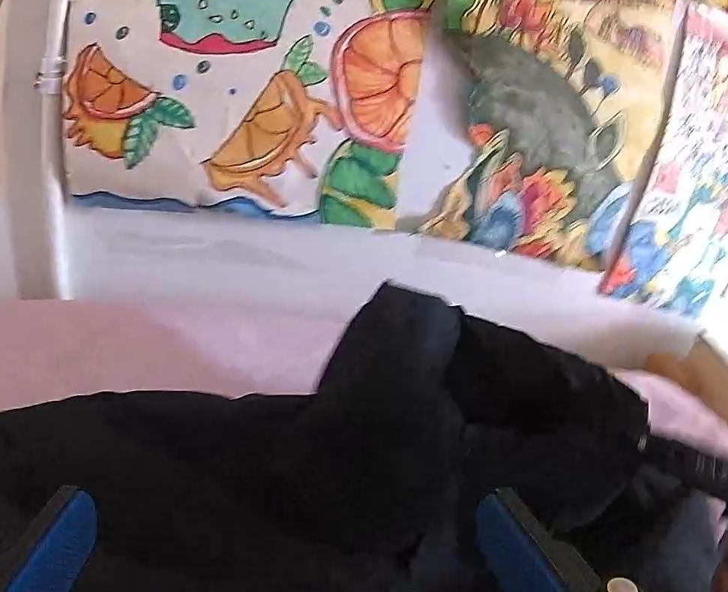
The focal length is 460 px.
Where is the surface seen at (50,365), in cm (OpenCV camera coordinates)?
(-18.9, 3.8, 23.2)

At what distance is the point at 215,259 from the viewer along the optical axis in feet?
1.190

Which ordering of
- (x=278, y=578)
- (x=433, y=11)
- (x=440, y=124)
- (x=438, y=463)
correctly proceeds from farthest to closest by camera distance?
(x=440, y=124), (x=433, y=11), (x=438, y=463), (x=278, y=578)

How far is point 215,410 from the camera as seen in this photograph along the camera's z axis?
201 millimetres

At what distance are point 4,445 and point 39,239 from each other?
228mm

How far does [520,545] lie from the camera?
0.280 ft

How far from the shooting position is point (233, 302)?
15.21 inches

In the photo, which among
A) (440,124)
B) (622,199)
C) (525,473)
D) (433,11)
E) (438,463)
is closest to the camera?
(438,463)

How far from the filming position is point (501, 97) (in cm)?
35.6

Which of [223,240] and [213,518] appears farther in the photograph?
[223,240]

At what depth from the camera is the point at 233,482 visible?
18.5 centimetres

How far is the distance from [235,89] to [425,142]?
154 mm

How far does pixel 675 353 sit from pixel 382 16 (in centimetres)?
57.9

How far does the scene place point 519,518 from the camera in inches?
3.63

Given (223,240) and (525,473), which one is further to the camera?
(223,240)

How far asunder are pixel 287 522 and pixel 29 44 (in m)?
0.360

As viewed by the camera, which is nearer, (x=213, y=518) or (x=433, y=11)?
(x=213, y=518)

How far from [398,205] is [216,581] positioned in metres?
0.312

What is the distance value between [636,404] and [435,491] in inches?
6.24

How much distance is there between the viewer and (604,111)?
1.244ft

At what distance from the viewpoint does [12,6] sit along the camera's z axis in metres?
0.216

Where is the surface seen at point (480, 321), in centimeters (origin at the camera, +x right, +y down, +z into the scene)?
(7.3, 1.4, 28.2)

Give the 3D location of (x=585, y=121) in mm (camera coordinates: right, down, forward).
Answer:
(213, -169, 381)
